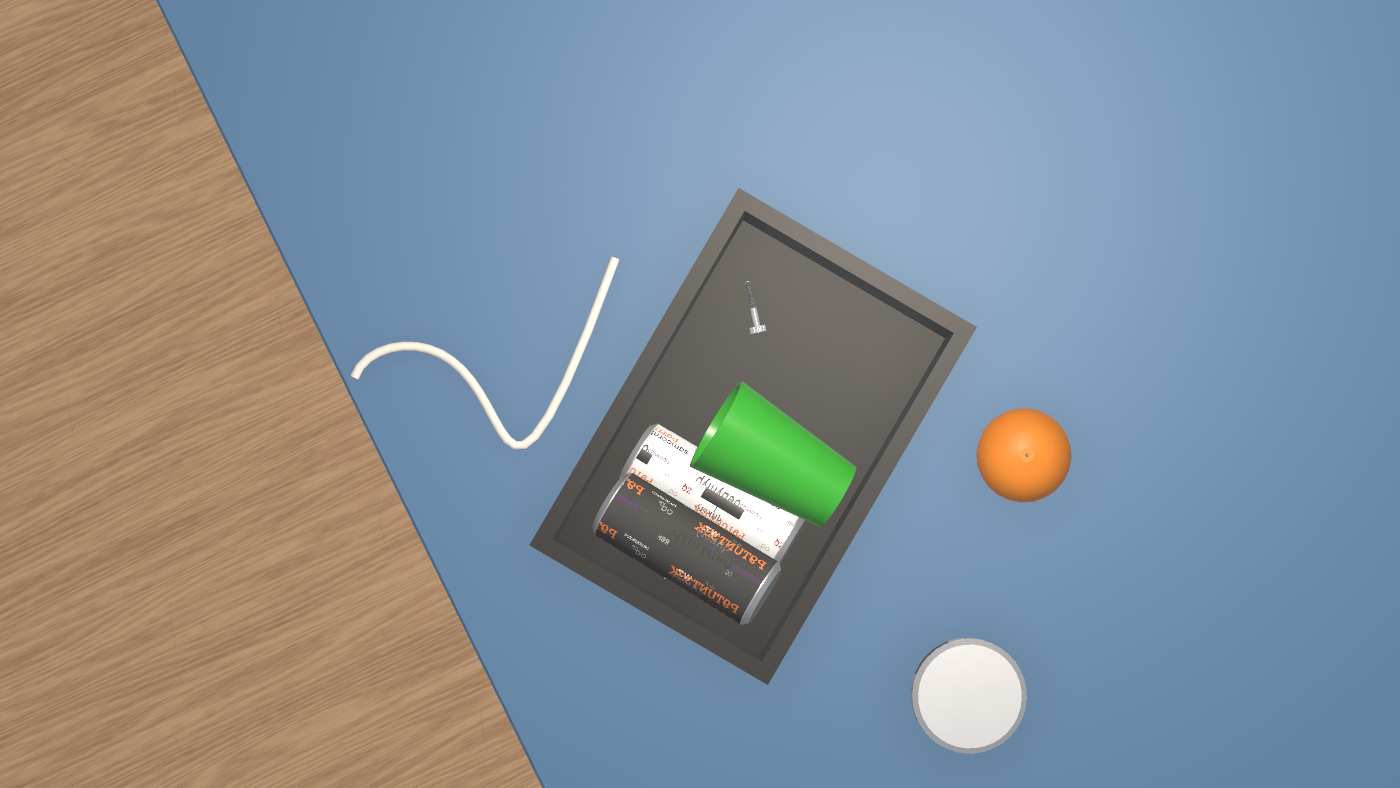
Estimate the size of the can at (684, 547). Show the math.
Actual span ≈ 13.7 cm
Opposite edges: (605, 499), (766, 597)
Apparent span = √((766 - 605)² + (597 - 499)²) = 188 px
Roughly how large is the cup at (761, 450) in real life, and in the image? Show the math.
Actual span ≈ 11.0 cm
Opposite edges: (712, 422), (842, 496)
Apparent span = √((842 - 712)² + (496 - 422)²) = 150 px
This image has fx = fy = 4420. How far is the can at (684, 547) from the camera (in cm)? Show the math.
Depth = focal length · actual span / apparent span = 4420 · 13.7 / 188 = 322.1 cm
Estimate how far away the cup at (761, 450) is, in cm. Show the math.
Depth = focal length · actual span / apparent span = 4420 · 11.0 / 150 = 324.1 cm
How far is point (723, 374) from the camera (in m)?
3.316
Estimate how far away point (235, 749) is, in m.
4.094
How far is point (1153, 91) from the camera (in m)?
3.323
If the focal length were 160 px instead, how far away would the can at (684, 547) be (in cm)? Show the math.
Depth = focal length · actual span / apparent span = 160 · 13.7 / 188 = 11.7 cm
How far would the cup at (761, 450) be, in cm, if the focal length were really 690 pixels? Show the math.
Depth = focal length · actual span / apparent span = 690 · 11.0 / 150 = 50.6 cm
